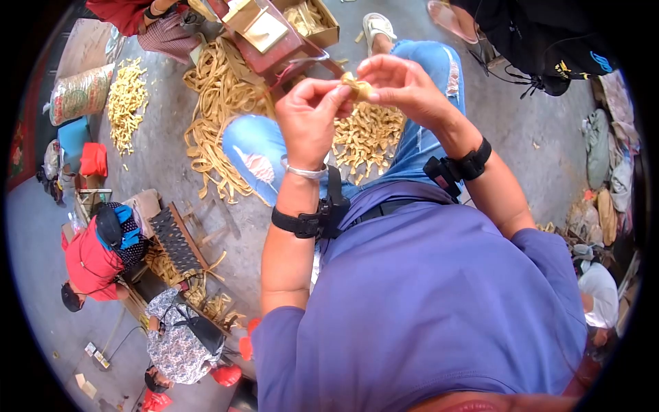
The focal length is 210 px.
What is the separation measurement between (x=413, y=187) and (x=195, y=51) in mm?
1110

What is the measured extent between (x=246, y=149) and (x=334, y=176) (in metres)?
0.20

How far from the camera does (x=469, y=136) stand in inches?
8.59

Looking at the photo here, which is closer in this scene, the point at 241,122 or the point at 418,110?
the point at 418,110

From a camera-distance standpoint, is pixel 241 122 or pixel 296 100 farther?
pixel 241 122

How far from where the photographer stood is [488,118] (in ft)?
2.22

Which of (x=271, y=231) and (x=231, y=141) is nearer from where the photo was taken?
(x=271, y=231)

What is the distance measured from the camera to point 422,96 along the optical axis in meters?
0.20

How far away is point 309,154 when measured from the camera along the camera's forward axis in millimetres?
223

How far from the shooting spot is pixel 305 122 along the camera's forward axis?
0.704 feet

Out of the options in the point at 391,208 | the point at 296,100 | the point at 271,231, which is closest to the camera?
the point at 296,100

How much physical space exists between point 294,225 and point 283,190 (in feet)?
0.15

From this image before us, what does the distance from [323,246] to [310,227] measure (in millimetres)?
147

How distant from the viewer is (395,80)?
0.23 m

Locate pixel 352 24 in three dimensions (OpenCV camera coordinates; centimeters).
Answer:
(10.4, -72.9, 63.2)

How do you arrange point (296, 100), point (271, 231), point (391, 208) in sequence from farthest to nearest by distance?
point (391, 208) → point (271, 231) → point (296, 100)

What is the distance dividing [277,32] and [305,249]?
417 millimetres

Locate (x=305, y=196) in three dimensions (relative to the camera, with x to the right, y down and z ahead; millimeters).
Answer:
(-26, -7, 253)

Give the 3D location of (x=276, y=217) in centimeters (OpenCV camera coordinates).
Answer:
(-6.6, 2.0, 26.9)

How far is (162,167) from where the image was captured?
100.3 cm

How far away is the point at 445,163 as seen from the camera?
0.27 metres

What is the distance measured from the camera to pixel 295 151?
224mm

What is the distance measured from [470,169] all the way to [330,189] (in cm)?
26.2
